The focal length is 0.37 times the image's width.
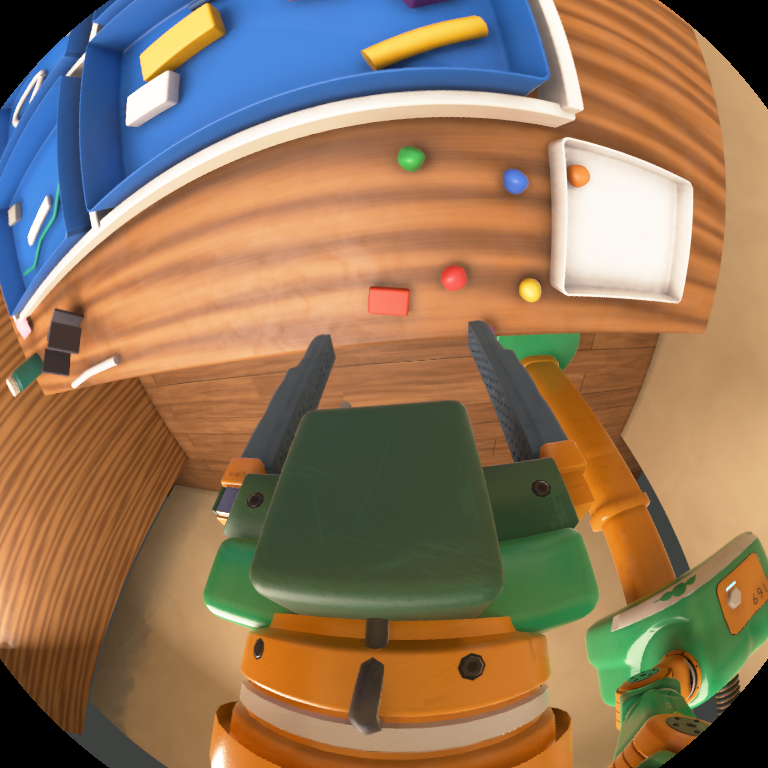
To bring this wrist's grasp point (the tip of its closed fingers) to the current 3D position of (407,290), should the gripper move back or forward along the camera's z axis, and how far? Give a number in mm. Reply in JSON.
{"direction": "forward", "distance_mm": 121}

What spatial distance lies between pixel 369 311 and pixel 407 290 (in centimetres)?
4.7

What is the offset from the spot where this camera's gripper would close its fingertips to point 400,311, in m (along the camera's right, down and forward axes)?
(0.008, -0.052, 0.133)

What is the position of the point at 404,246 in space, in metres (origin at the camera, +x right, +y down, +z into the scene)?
(0.021, -0.142, 0.270)

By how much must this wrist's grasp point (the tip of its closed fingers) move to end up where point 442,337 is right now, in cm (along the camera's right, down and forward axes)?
(6.0, -2.8, 16.1)

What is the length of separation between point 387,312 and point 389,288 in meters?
0.03

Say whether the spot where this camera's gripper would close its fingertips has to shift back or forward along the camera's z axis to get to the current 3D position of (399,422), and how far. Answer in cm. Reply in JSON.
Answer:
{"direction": "back", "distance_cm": 11.9}

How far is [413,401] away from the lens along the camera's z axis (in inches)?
51.83

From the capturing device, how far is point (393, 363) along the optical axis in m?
1.21

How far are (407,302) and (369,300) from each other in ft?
0.13

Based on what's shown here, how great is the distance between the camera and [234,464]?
0.08m

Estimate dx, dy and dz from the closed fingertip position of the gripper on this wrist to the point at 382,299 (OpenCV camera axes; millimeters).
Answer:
(-11, -63, 126)

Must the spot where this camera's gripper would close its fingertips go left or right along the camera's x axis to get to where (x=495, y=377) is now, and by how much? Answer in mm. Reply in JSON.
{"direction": "right", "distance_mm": 37}

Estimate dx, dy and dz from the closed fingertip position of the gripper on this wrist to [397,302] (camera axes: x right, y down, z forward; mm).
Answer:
(5, -60, 127)

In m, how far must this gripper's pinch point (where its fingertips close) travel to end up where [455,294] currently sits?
0.16

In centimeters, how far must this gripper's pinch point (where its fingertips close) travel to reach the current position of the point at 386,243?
15.7

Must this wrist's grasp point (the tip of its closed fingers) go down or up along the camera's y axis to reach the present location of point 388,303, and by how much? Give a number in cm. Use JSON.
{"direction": "up", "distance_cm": 5.9}

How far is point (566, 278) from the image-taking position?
0.27 m

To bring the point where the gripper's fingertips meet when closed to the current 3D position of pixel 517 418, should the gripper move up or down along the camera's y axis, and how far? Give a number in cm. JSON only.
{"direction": "down", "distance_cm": 3.8}

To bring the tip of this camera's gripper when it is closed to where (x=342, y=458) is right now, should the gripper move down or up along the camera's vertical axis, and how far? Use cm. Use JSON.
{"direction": "down", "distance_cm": 3.8}
